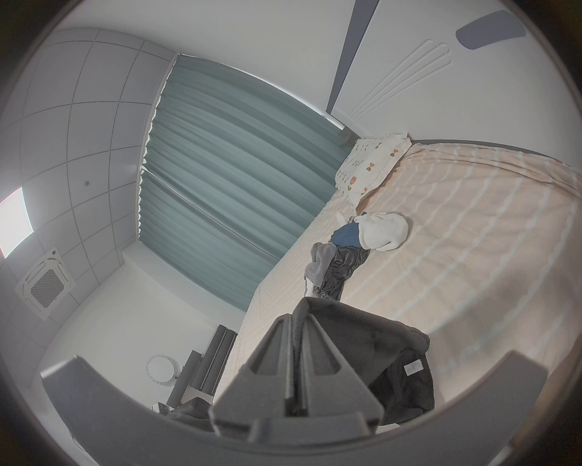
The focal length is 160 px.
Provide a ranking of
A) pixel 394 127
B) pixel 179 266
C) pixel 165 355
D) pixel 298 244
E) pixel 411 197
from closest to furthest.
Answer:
1. pixel 411 197
2. pixel 394 127
3. pixel 298 244
4. pixel 165 355
5. pixel 179 266

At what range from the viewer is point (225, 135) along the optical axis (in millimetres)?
1477

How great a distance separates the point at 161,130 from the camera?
4.830 feet

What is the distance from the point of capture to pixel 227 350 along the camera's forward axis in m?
2.226

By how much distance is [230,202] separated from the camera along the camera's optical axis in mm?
1856

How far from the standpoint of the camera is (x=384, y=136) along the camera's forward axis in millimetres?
666

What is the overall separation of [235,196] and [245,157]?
471mm

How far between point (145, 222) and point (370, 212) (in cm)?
341.1

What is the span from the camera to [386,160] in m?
0.608

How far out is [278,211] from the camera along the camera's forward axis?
1832mm

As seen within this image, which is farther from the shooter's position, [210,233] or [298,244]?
[210,233]

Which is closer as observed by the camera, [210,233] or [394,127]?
[394,127]

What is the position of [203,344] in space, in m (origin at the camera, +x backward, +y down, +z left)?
(-2.273, 2.026, 1.579)

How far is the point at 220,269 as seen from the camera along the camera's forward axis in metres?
2.436

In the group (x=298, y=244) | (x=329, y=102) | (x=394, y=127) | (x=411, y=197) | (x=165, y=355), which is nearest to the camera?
(x=411, y=197)

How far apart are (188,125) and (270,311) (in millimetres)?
2162

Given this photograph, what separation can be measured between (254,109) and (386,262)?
176.0 centimetres

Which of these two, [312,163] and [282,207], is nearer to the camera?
[312,163]

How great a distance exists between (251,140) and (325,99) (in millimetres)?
911

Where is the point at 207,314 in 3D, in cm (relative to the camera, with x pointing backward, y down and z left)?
(-248.9, 147.6, 152.1)

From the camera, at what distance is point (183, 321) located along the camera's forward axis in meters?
2.349

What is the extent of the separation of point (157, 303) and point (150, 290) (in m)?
0.333

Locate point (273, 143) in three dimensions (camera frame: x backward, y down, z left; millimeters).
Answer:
(-1480, -926, 176)
